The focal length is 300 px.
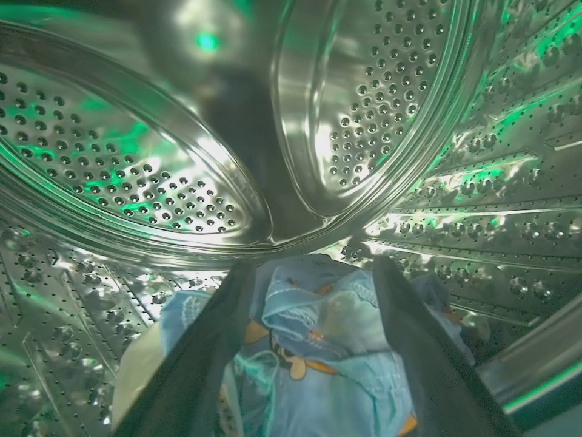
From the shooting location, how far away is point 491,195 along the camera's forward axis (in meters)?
0.23

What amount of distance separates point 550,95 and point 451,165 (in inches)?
3.94

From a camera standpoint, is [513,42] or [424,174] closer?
[513,42]

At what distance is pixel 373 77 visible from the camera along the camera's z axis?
0.28 metres

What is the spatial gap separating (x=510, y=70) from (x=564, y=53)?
0.145 feet

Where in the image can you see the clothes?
(322, 339)

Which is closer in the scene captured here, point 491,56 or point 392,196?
point 491,56

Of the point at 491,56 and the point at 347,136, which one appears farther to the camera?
the point at 347,136

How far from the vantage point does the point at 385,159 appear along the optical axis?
1.057 feet

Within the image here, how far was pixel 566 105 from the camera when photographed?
0.18 meters

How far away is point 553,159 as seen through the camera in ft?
0.61

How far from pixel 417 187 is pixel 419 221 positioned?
40 millimetres

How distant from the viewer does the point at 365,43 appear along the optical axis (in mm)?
260

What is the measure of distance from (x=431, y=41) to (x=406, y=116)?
0.230ft

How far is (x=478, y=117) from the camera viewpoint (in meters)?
0.25

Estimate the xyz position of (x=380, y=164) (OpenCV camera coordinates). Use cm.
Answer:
(10.0, -6.1, 32.6)

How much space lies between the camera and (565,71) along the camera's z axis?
0.576ft

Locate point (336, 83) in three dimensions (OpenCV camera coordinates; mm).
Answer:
(43, -130, 279)
